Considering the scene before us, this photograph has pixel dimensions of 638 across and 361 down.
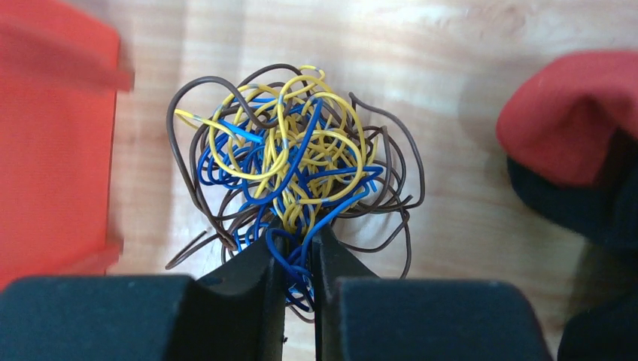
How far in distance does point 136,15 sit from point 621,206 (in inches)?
8.90

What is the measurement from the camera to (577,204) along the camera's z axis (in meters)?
0.128

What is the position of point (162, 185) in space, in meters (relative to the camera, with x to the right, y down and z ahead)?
(-0.081, 0.004, 0.169)

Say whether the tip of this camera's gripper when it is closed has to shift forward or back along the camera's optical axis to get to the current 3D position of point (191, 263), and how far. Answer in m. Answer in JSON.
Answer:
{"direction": "forward", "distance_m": 0.024}

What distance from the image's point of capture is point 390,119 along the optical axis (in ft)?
0.525

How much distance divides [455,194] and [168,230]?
0.494 feet

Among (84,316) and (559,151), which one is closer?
(84,316)

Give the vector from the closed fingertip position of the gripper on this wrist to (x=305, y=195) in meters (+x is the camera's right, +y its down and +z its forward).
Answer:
(0.002, -0.013, -0.024)

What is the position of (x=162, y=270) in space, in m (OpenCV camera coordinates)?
(-0.083, 0.050, 0.175)

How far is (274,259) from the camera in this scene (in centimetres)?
9.3

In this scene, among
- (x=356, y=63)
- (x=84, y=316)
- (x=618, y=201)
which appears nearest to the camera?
(x=84, y=316)

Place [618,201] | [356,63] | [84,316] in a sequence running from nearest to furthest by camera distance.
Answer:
[84,316] → [618,201] → [356,63]

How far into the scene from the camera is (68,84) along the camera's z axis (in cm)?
13.4

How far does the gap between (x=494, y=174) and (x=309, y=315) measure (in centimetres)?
12.1

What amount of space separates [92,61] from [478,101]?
18.0cm

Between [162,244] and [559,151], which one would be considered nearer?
[559,151]

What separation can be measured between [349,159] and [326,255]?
54mm

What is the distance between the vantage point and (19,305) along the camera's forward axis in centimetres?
3.2

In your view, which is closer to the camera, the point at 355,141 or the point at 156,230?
the point at 355,141

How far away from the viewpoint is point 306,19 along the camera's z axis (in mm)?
156

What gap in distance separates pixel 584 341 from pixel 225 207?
0.586 ft

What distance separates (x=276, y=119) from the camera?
0.126m

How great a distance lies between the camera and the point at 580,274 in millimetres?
164

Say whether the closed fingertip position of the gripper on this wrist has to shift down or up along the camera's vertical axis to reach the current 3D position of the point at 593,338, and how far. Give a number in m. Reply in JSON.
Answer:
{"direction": "down", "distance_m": 0.051}

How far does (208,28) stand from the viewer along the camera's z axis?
0.521 ft

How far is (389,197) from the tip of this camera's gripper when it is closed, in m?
0.046

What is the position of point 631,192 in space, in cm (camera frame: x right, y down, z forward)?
(11.4, 0.5, 11.6)
